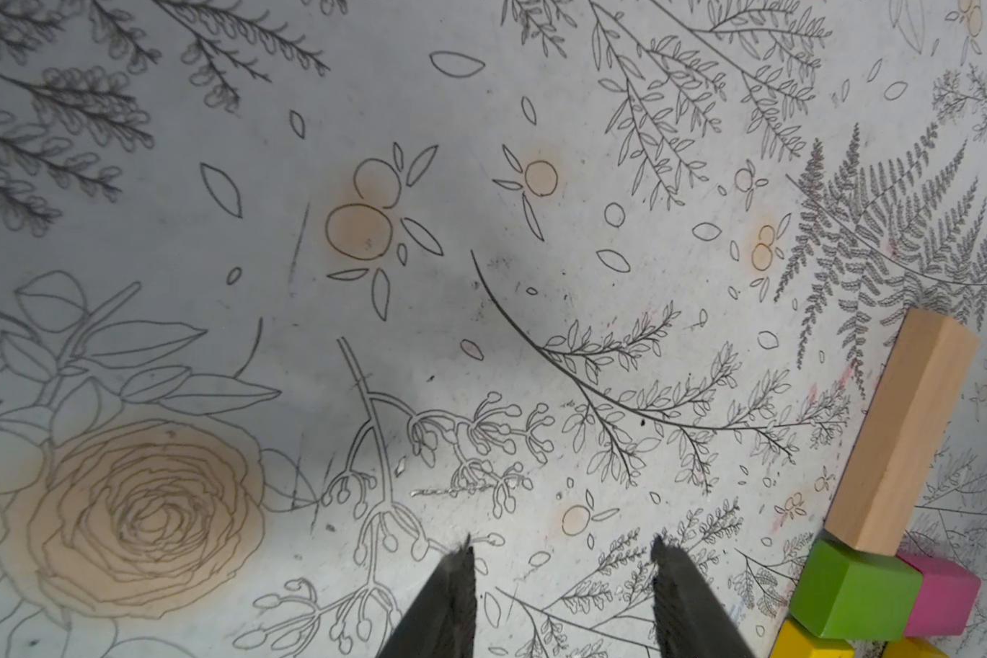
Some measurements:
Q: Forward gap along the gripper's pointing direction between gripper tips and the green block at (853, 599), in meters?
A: 0.053m
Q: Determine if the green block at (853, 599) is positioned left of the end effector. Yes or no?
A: no
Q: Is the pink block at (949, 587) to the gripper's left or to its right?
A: right
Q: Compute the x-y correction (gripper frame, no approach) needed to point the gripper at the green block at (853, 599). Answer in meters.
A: right by 0.113m, down by 0.092m
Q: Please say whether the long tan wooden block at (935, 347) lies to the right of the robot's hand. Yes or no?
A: yes
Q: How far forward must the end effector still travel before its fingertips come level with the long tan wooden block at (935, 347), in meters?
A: 0.088m
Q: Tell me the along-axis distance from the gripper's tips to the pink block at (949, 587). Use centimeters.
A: 7.9cm
